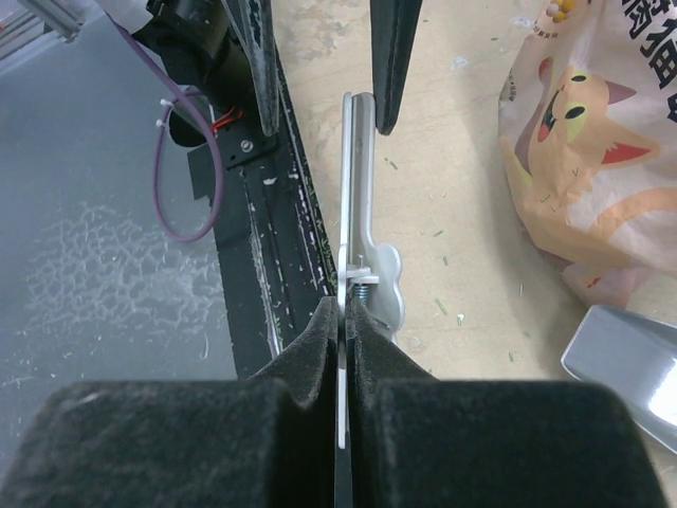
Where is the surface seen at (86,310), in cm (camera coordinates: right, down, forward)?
(-31.2, 6.2, 49.5)

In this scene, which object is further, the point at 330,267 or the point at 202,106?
the point at 202,106

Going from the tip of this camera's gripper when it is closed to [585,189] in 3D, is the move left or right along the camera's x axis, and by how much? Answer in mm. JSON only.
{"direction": "right", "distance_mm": 147}

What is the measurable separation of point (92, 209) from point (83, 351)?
182 millimetres

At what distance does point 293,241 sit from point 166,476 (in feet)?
1.31

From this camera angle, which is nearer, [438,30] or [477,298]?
[477,298]

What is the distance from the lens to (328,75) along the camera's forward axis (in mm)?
466

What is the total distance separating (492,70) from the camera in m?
0.40

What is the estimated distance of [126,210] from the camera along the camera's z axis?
51.2 centimetres

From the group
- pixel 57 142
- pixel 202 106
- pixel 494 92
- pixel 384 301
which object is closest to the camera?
pixel 384 301

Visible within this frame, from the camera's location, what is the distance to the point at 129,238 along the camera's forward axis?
499 mm

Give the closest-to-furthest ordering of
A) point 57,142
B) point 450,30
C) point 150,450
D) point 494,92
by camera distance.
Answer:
point 150,450
point 494,92
point 450,30
point 57,142

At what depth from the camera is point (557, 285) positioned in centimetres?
33.7

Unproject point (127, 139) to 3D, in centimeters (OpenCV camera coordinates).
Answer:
(-28.7, -15.8, 54.2)

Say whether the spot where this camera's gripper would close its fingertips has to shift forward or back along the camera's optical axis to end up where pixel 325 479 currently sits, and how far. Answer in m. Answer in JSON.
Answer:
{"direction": "back", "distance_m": 0.078}

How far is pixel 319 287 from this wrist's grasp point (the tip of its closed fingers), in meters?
0.26

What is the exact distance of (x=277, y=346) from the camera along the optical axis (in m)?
0.40

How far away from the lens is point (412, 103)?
1.384 ft

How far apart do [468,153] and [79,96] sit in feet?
1.84

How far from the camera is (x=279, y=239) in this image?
0.43 metres

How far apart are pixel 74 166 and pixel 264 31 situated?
56.9 cm

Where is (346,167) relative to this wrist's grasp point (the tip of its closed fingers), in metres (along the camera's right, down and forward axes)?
(0.001, -0.049, 0.003)

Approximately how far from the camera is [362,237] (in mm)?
155

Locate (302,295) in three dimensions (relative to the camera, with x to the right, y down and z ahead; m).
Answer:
(-0.043, 0.036, 0.409)

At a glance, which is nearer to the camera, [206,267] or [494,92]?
[494,92]

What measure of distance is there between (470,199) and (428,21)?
0.684ft

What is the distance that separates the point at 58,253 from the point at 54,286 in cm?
4.4
